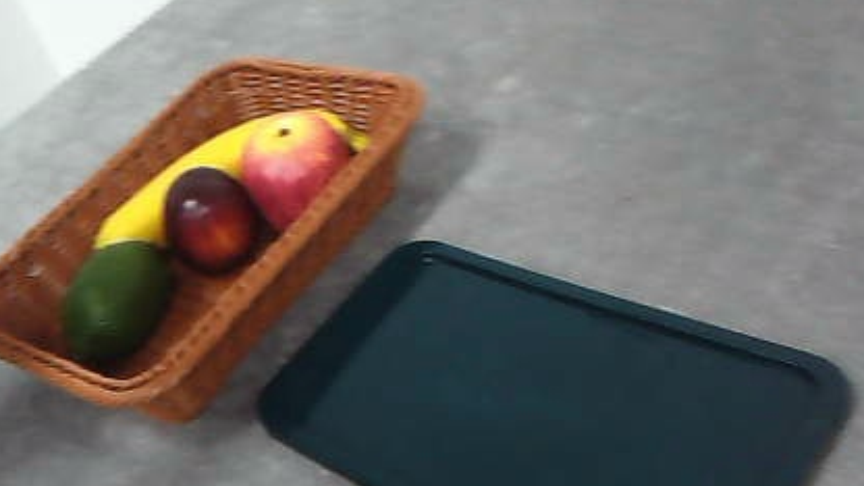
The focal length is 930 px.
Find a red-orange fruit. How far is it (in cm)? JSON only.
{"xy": [295, 169], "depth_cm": 56.6}
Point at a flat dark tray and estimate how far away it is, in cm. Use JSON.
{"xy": [555, 428], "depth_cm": 46.0}
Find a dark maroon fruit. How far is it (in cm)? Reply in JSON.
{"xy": [206, 219], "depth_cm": 56.7}
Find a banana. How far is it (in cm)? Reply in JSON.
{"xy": [160, 198], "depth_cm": 60.8}
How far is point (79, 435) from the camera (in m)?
0.56
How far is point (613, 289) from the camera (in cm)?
51.5
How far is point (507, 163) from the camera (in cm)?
61.6
